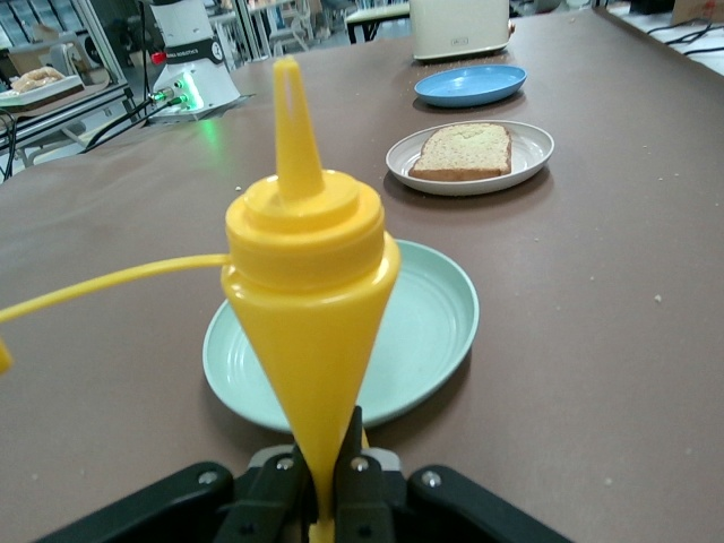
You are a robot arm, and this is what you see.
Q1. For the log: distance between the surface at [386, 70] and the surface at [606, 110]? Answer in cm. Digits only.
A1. 60.6

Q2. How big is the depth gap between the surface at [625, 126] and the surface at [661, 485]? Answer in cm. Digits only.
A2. 36.5

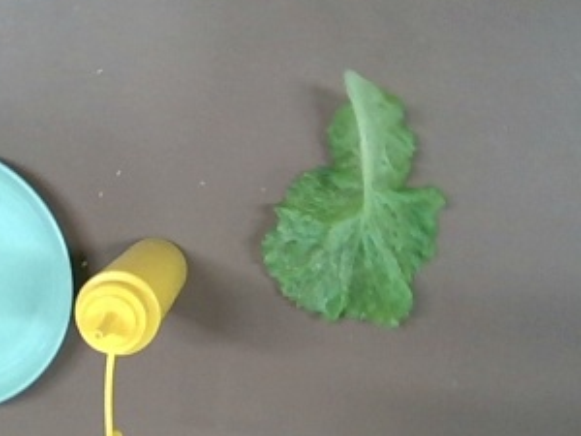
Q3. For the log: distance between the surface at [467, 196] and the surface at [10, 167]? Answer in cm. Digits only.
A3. 32.4

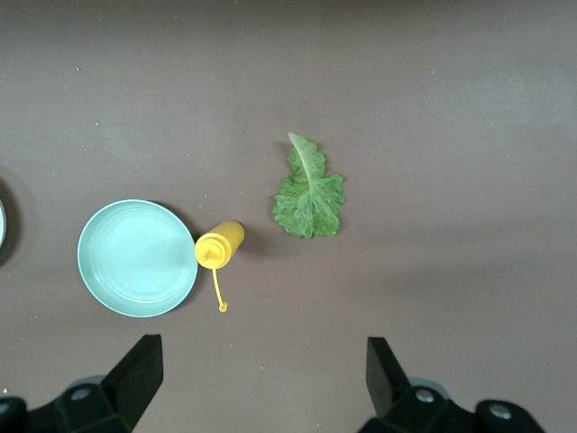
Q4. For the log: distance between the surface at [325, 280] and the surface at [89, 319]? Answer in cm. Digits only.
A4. 42.0

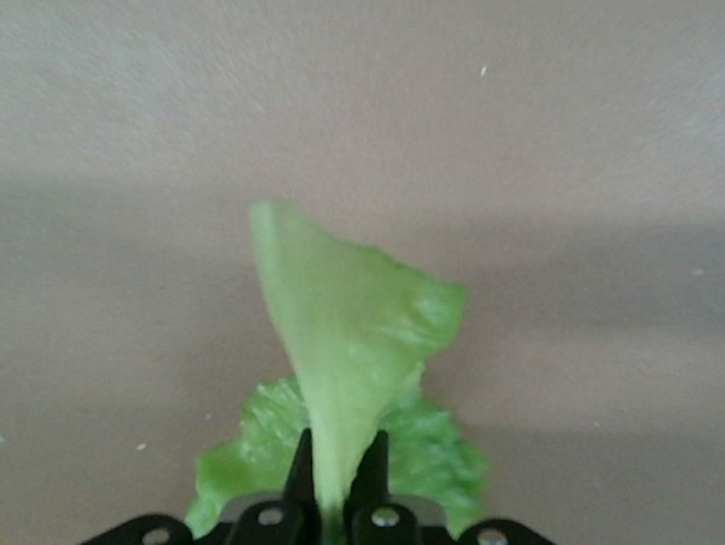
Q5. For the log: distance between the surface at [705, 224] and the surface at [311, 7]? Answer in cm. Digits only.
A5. 12.1

